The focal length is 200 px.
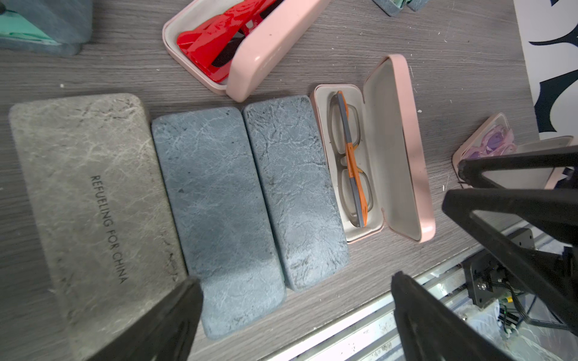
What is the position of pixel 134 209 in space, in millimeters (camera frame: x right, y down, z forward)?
(-102, 21, 130)

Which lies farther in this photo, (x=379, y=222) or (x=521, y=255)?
(x=379, y=222)

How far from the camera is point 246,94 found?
0.165 meters

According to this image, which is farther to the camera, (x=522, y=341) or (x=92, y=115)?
(x=522, y=341)

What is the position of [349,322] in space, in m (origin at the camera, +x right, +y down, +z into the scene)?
(0.063, 0.155, 0.226)

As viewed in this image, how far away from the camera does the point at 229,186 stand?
154 mm

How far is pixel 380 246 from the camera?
254mm

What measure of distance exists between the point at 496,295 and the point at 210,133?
47.0 centimetres

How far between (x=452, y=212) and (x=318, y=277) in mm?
112

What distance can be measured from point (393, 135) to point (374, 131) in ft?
0.108

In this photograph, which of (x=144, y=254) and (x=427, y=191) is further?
(x=427, y=191)

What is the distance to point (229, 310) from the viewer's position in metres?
0.146

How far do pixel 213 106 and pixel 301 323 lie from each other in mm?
219

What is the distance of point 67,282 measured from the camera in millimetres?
114

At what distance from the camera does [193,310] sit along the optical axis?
0.293 feet

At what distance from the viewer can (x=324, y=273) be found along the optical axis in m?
0.181

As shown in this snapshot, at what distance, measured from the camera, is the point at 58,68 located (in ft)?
0.490

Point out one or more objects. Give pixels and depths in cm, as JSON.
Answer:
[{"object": "beige case", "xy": [90, 203], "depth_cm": 12.2}]
